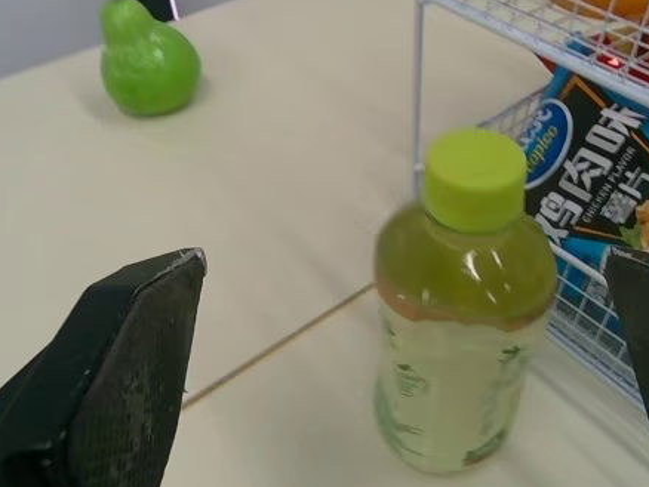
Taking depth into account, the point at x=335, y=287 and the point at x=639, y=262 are 0.246 meters apart.
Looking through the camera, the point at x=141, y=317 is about 0.075 meters away.
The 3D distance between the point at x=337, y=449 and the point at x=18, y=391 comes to 0.222 meters.
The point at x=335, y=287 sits 0.330 meters from the camera.
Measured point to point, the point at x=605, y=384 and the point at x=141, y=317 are 0.262 meters apart.
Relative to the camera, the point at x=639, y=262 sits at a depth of 0.089 meters.
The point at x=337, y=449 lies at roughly 0.269 meters from the camera.
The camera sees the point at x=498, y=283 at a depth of 0.177 meters.
